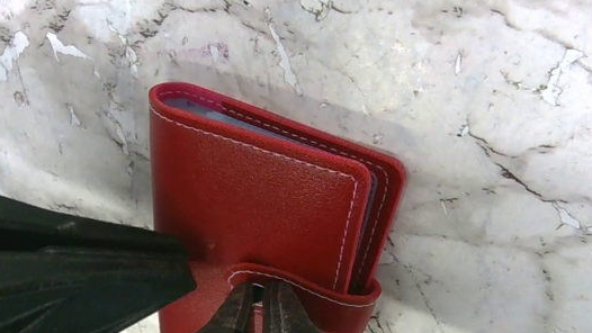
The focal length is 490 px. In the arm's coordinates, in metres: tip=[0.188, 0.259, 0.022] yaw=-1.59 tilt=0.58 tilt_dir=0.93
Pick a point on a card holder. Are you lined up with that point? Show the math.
Card holder: pixel (277, 196)
Spot straight below the gripper: (294, 256)
Error right in the image ~ 0.003 m
Error up in the image ~ 0.032 m
Image right, in the arm's axes = (cos(yaw), sin(yaw)) = (cos(-1.59), sin(-1.59)) = (-0.019, -1.000)
Image up, in the arm's axes = (-sin(yaw), cos(yaw)) = (1.000, -0.019)
Move = error right * image right + error up * image up = 0.003 * (-0.019, -1.000) + 0.032 * (1.000, -0.019) = (0.032, -0.004) m
Goal = tip + move = (0.188, 0.259) + (0.032, -0.004) = (0.220, 0.255) m
Length of the move = sqrt(0.032**2 + (-0.004)**2) = 0.032 m
Lined up (within 0.02 m)? 0.032 >= 0.02, so no
